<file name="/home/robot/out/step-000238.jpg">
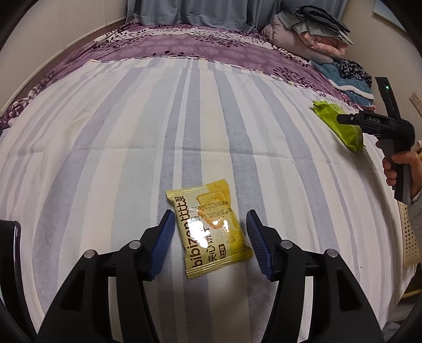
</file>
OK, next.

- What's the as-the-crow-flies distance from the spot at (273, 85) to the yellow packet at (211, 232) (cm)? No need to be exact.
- approximately 36 cm
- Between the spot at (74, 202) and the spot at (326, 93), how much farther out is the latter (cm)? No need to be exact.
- approximately 50 cm
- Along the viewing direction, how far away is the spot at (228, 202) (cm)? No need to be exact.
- approximately 13 cm
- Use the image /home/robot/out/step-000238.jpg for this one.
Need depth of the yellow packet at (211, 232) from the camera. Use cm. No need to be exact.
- approximately 12 cm
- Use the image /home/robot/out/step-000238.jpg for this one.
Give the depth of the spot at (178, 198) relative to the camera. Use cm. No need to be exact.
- approximately 13 cm
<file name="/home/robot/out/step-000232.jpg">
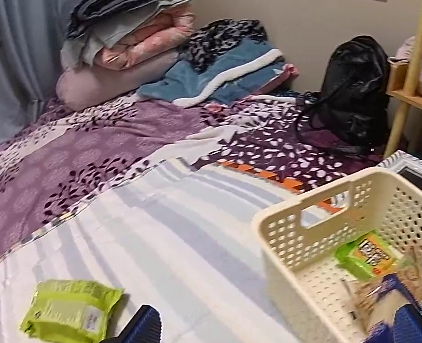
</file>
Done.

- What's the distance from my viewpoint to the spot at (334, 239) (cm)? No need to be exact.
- approximately 32 cm
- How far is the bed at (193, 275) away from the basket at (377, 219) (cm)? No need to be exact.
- approximately 25 cm
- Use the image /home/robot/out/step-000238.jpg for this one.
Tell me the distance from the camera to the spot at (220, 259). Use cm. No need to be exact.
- approximately 11 cm
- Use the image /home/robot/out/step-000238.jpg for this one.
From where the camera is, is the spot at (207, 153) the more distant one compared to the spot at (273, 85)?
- no
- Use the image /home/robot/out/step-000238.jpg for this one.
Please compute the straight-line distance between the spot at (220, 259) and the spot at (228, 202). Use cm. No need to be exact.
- approximately 5 cm
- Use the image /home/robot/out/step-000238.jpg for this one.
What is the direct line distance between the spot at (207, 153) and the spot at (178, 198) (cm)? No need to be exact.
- approximately 6 cm
